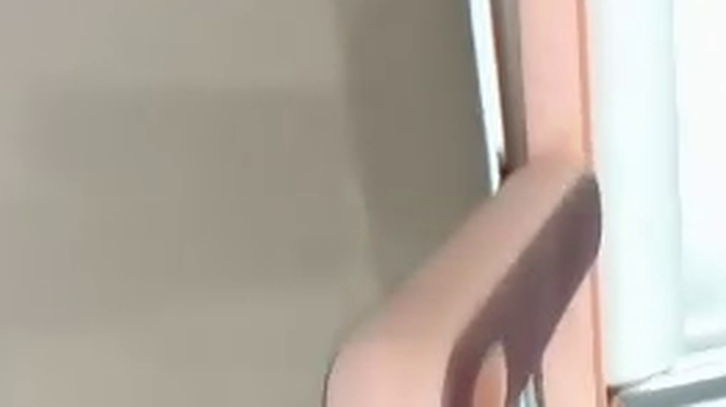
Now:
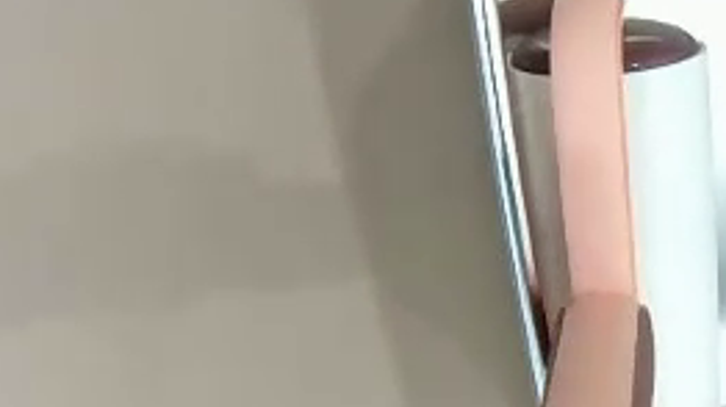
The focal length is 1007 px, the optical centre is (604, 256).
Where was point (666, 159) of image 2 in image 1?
[629, 51]
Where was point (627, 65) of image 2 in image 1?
out of view
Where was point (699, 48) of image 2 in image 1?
out of view
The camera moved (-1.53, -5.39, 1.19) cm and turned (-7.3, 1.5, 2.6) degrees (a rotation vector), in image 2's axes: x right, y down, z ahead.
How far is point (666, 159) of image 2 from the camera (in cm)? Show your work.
Match in image 1: (629, 51)
Lens distortion: small
With the camera's turn undone = (629, 51) rotated by (7.3, -1.5, -2.6) degrees = (590, -87)
Shift in y = -87 - 159 = -246 px
Pixels from centre = -87 - 256 = -343 px
Depth = (focal length · move down - pixels from centre · move ahead) / shift = (1007 · (-5.39) - (-343) · 1.19) / (-246) = (-5427.73 - (-408.17)) / (-246) = -5019.56 / (-246) = 20.4 cm
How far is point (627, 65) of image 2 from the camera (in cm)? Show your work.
Match in image 1: out of view, so can't triangulate
Depth ≈ 19.6 cm
